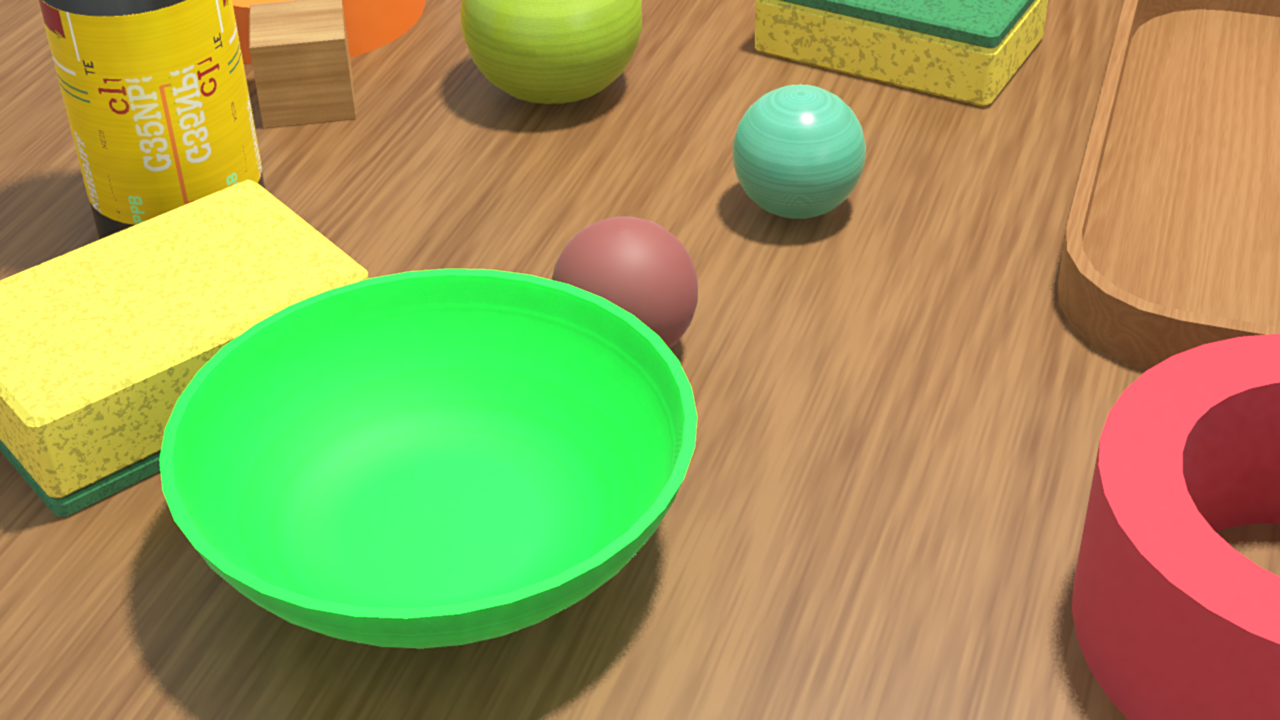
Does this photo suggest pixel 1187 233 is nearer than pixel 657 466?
No

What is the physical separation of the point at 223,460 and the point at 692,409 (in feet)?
0.400

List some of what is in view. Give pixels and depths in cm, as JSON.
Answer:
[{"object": "bowl", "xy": [430, 455], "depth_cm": 48.5}, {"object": "cube", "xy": [301, 62], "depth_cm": 61.8}]

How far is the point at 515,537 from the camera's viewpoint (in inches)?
18.08

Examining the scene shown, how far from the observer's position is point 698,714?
0.417 meters

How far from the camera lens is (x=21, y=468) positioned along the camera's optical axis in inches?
19.01

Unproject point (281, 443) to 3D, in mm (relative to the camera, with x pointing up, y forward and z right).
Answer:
(-22, 474, -96)

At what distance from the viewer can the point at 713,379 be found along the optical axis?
51.5cm

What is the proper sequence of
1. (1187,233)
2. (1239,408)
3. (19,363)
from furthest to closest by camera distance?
1. (1187,233)
2. (19,363)
3. (1239,408)

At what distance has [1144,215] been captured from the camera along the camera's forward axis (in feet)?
1.875

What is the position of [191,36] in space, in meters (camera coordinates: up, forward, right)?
(0.096, 0.526, -0.133)

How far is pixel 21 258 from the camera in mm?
571

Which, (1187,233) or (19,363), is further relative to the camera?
(1187,233)

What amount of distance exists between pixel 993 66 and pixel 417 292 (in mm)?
241

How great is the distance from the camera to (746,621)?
1.443 ft

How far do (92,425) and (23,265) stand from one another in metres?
0.126

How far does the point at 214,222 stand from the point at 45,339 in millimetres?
66

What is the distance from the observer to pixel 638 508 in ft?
1.467
